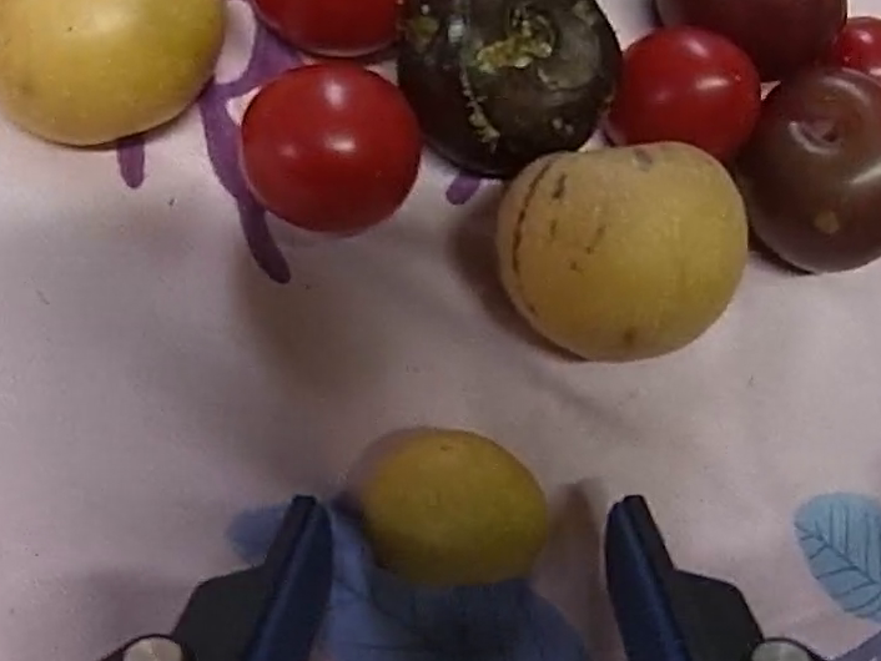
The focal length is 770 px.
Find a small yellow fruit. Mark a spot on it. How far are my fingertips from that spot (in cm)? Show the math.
Where the fingertips would meet: pixel (466, 520), depth ≈ 13.1 cm
Small yellow fruit: pixel (452, 504), depth ≈ 10.9 cm
Ahead = object depth - fingertip depth = 10.9 - 13.1 = -2.2 cm
Right of the fingertips ≈ -0.2 cm
Down from the fingertips ≈ -0.8 cm
Straight-line distance = sqrt(ahead^2 + right^2 + down^2) = sqrt((-2.2)^2 + (-0.2)^2 + (-0.8)^2) = 2.3 cm
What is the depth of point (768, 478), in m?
0.144
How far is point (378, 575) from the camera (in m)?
0.124
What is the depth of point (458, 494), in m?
0.110
